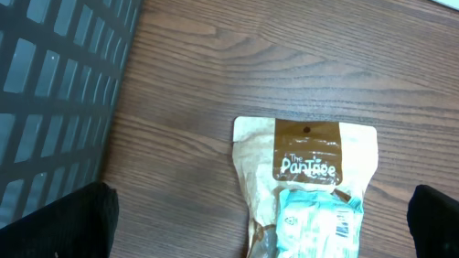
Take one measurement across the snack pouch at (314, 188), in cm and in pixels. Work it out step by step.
True size: about 12.9 cm
Edges: (240, 188), (366, 188)
Apparent size = 366 - 240 = 126 px
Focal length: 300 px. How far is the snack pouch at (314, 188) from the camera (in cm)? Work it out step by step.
Distance from the camera = focal length * true size / apparent size = 300 * 12.9 / 126 = 30.7 cm
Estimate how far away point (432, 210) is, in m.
0.082
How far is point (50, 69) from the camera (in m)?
0.168
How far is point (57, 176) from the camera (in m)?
0.202
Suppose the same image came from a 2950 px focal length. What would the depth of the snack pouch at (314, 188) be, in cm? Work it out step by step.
Distance from the camera = focal length * true size / apparent size = 2950 * 12.9 / 126 = 302.0 cm
